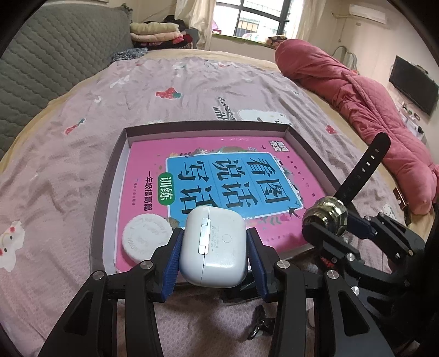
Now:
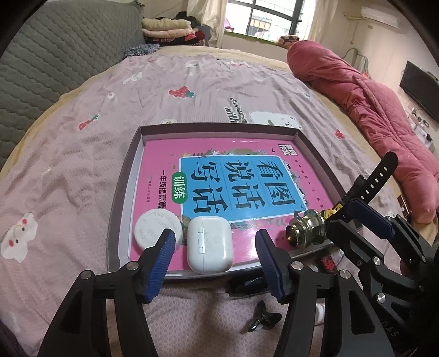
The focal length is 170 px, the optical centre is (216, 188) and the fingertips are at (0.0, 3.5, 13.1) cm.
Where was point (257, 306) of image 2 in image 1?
[255, 312]
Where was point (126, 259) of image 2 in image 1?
[112, 266]
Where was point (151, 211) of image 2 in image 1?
[139, 217]
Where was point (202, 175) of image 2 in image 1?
[189, 175]
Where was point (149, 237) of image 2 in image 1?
[139, 245]
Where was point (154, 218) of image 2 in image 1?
[142, 224]
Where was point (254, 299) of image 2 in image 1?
[251, 304]
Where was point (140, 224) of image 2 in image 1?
[129, 233]
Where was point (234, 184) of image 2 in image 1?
[224, 182]
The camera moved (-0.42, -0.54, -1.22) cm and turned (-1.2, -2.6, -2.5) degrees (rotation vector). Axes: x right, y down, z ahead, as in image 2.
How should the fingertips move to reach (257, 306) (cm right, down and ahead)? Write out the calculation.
Match in image 1: (255, 312)
Lens distortion: too large to triangulate
Depth ≈ 14.2 cm
Right of the camera ≈ 4.3 cm
Down from the camera ≈ 12.4 cm
From the fingertips = (right, down, depth) - fingertips = (4.3, 12.4, 14.2) - (0.0, 3.5, 13.1) = (4.3, 8.9, 1.1) cm
Is that point where the fingertips would close? no
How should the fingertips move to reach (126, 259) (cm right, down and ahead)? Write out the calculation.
Match in image 1: (112, 266)
Lens distortion: too large to triangulate
Depth ≈ 14.1 cm
Right of the camera ≈ -9.0 cm
Down from the camera ≈ 7.1 cm
From the fingertips = (right, down, depth) - fingertips = (-9.0, 7.1, 14.1) - (0.0, 3.5, 13.1) = (-9.0, 3.6, 1.0) cm
Is that point where the fingertips would close? no
